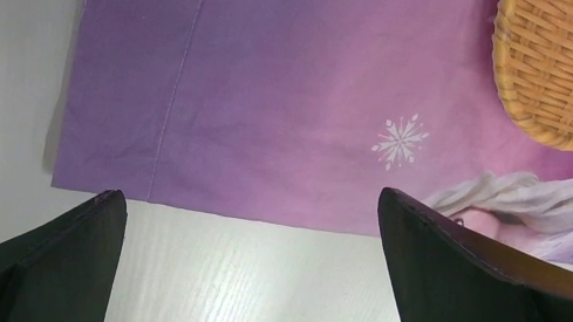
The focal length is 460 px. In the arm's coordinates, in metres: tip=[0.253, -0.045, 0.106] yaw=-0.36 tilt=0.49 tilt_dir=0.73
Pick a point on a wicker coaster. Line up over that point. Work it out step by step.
Wicker coaster: pixel (554, 35)
Going straight down, the gripper lands at: (208, 106)
Error right in the picture ~ 0.189 m
Error up in the picture ~ 0.028 m
Picture right, in the arm's axes = (cos(yaw), sin(yaw)) = (cos(-0.36), sin(-0.36)) = (0.936, -0.352)
Picture up, in the arm's axes = (-sin(yaw), cos(yaw)) = (0.352, 0.936)
Move = error right * picture right + error up * picture up = 0.189 * (0.936, -0.352) + 0.028 * (0.352, 0.936) = (0.187, -0.040) m
Goal = tip + move = (0.253, -0.045) + (0.187, -0.040) = (0.440, -0.085) m
Distance to move = sqrt(0.187**2 + (-0.040)**2) = 0.191 m
Lined up before the move (within 0.02 m)? 0.191 >= 0.02, so no
